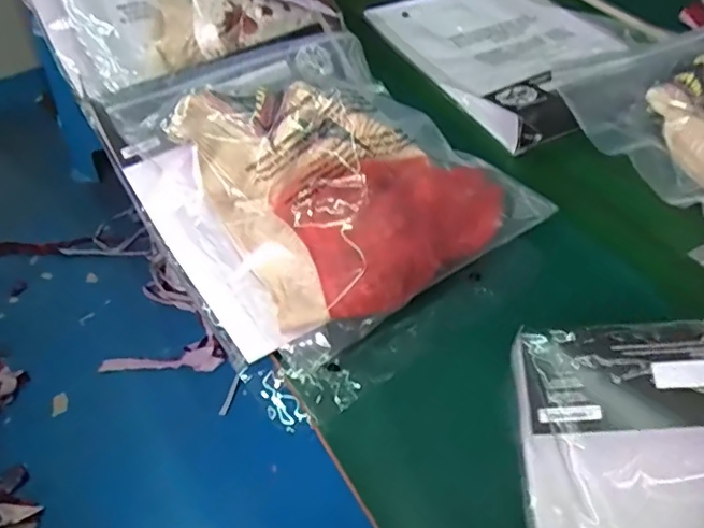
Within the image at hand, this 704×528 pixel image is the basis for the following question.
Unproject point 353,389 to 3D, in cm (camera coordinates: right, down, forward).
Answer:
(0.1, 10.6, 51.0)

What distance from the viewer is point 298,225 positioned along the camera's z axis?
56.3 centimetres

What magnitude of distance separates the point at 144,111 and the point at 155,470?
901mm

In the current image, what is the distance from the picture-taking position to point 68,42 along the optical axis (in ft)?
2.542

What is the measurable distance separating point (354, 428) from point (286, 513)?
2.491ft

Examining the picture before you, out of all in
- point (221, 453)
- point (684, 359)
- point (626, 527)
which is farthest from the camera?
point (221, 453)

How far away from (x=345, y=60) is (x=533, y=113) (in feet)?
0.760

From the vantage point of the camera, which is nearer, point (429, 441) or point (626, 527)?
point (626, 527)

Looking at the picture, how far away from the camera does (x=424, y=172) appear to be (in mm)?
569

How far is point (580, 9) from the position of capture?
3.030 ft

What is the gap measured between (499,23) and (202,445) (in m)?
0.999

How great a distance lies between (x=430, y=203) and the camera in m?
0.545

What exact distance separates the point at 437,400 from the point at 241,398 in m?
0.895

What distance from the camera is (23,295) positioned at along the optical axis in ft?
5.030

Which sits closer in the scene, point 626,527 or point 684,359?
point 626,527

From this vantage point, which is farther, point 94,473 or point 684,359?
point 94,473

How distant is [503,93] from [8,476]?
119.4cm

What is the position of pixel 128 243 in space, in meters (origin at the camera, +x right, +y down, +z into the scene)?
(-0.595, -0.054, 1.602)

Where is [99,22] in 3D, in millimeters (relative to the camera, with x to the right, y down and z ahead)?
(-321, -308, 766)

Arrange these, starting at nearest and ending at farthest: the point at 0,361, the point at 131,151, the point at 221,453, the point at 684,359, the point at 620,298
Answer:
the point at 684,359, the point at 620,298, the point at 131,151, the point at 221,453, the point at 0,361

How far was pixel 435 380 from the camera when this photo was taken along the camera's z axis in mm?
502

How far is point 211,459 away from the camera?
4.147 feet

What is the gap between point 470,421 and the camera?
477 mm
